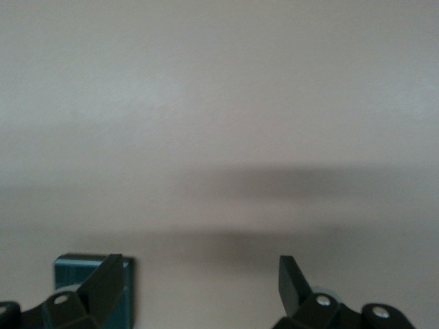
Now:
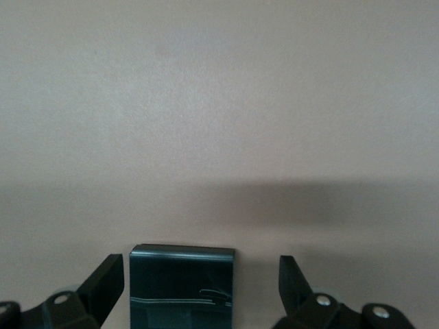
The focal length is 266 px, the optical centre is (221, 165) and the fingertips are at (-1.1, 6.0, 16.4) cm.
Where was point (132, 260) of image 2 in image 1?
[60, 267]
